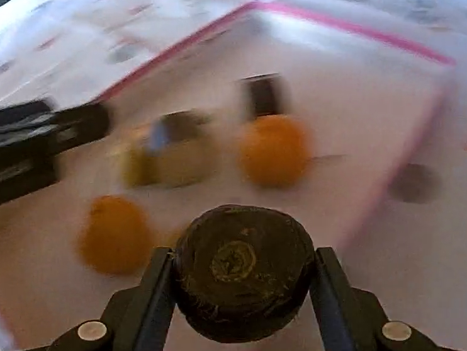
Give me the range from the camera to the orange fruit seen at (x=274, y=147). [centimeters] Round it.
20cm
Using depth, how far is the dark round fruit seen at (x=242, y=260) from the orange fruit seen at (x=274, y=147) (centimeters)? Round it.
10cm
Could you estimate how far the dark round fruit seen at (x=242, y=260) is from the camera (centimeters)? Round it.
11cm
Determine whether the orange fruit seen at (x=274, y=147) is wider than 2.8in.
No
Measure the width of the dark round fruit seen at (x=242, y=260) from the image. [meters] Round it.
0.04m
